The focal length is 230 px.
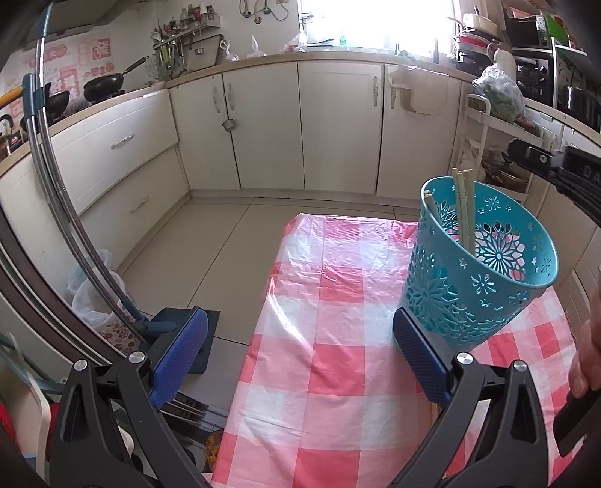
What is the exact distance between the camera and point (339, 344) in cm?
22.7

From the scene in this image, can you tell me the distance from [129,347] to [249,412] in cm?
63.3

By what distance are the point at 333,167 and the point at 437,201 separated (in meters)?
0.97

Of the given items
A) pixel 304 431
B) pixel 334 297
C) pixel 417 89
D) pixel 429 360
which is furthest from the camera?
pixel 417 89

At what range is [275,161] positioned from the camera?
112.7 centimetres

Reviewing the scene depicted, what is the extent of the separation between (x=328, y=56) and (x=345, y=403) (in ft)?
3.59

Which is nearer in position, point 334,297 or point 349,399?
point 349,399

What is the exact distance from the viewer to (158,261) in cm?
96.9

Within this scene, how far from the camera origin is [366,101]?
83.6cm

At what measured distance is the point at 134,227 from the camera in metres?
0.93

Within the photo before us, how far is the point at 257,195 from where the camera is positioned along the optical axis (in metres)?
1.29

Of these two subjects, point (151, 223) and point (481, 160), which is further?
point (151, 223)

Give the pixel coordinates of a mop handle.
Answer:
(56,169)

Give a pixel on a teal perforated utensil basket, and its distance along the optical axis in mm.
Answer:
[480, 262], 96 mm

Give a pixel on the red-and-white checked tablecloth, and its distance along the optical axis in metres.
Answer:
(331, 338), 0.232 metres

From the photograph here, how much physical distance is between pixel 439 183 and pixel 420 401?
0.689ft

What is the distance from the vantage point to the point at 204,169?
4.008 feet

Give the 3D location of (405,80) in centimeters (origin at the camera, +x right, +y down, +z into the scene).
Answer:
(41.2, -63.6, 66.2)

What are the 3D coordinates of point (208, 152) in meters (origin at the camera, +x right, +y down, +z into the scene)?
(-0.502, -0.503, 1.143)

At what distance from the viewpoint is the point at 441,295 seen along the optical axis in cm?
13.4
